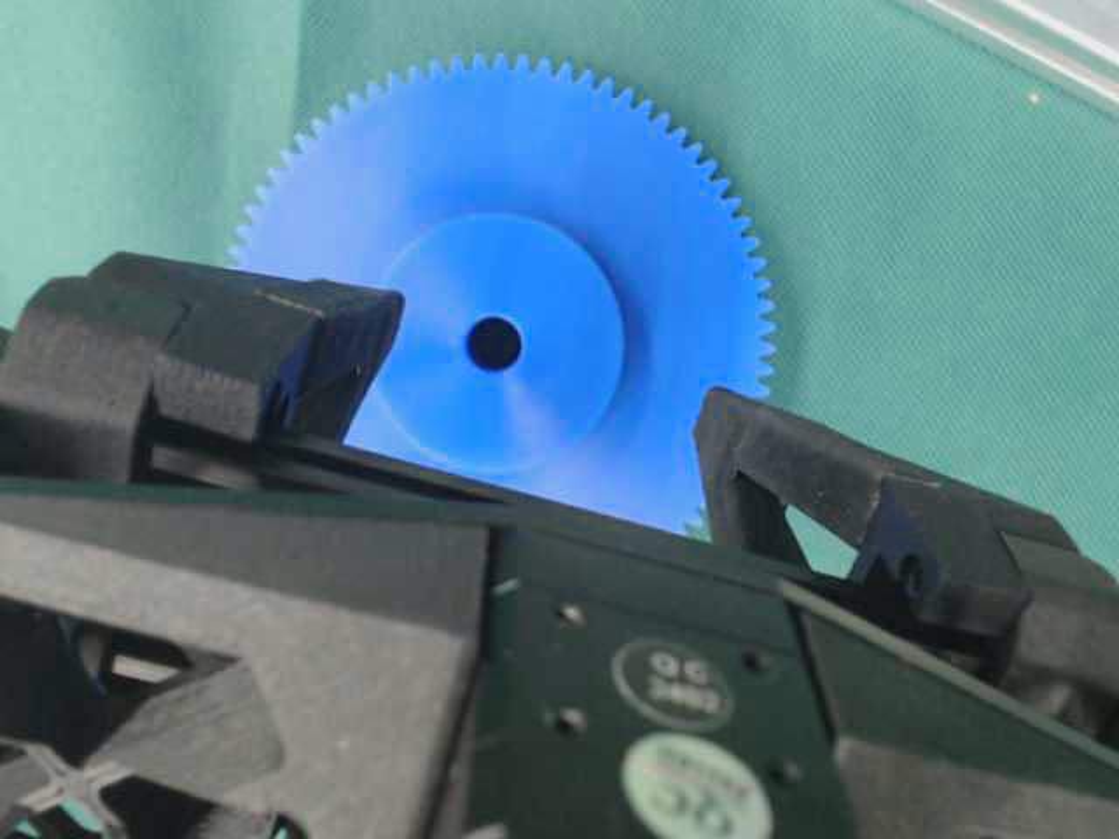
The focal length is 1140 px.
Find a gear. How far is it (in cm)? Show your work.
Pixel: (572, 263)
Endpoints: (260, 201), (763, 335)
Apparent size = sqrt((763 - 260)^2 + (335 - 201)^2) = 521 px
Actual size: about 10.3 cm
Distance from the camera = focal length * actual size / apparent size = 1140 * 10.3 / 521 = 22.5 cm
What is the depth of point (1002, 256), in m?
0.213
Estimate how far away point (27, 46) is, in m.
0.232
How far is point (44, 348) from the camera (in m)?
0.114
